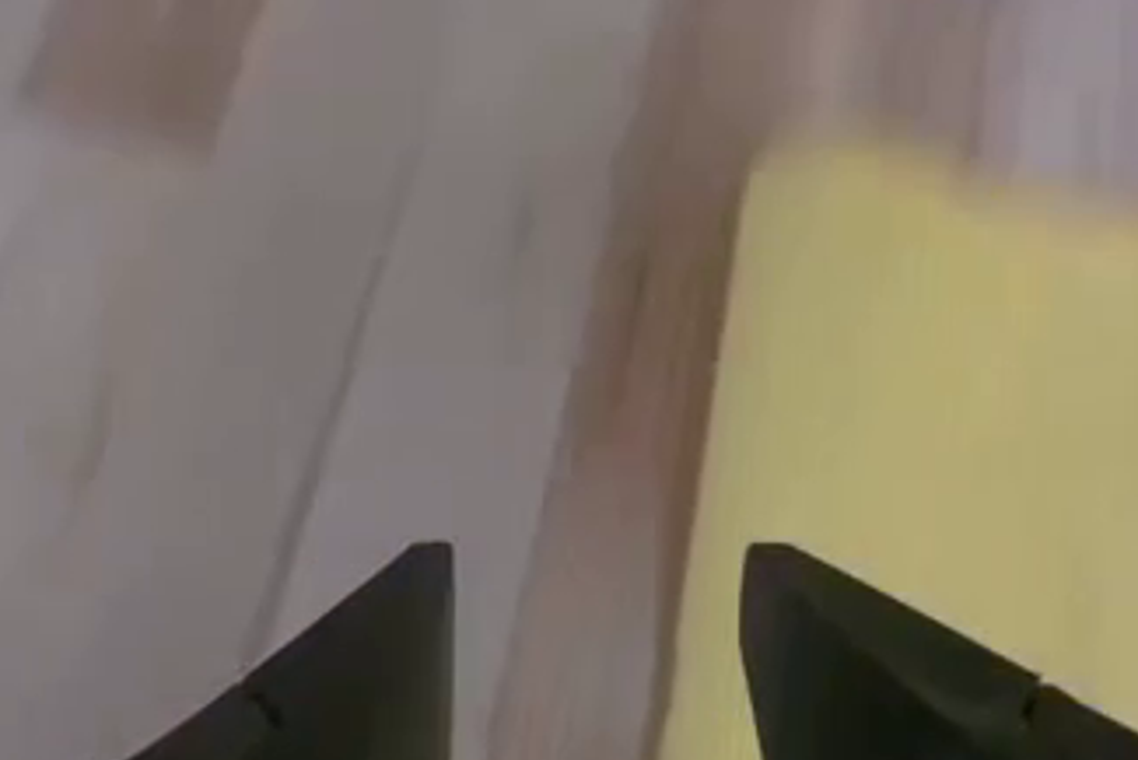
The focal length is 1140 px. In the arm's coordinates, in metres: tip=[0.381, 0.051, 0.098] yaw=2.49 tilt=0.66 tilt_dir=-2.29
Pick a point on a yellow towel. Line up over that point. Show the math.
Yellow towel: pixel (1048, 558)
Spot straight below the gripper: (515, 664)
Offset right in the image ≈ 0.108 m
Offset up in the image ≈ 0.021 m
Image right, in the arm's axes = (cos(yaw), sin(yaw)) = (cos(2.49), sin(2.49)) = (-0.795, 0.606)
Image up, in the arm's axes = (-sin(yaw), cos(yaw)) = (-0.606, -0.795)
Move = offset right · image right + offset up · image up = 0.108 · (-0.795, 0.606) + 0.021 · (-0.606, -0.795) = (-0.099, 0.049) m
Target = tip + move = (0.381, 0.051) + (-0.099, 0.049) = (0.282, 0.100) m
Distance to move = √((-0.099)² + 0.049²) = 0.110 m
Lined up before moving (within 0.02 m)? 0.110 ≥ 0.02, so no
